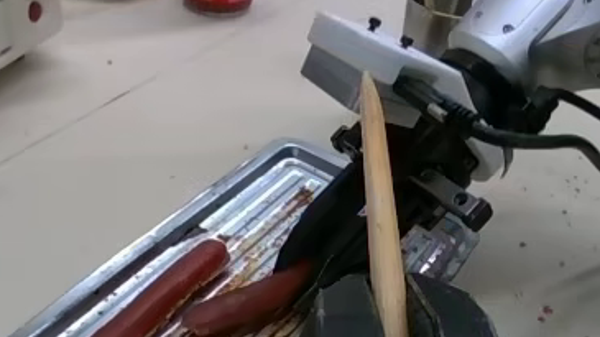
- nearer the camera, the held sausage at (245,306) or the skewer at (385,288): skewer
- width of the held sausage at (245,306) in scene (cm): 2
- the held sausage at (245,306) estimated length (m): 0.06
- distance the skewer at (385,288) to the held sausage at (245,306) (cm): 21
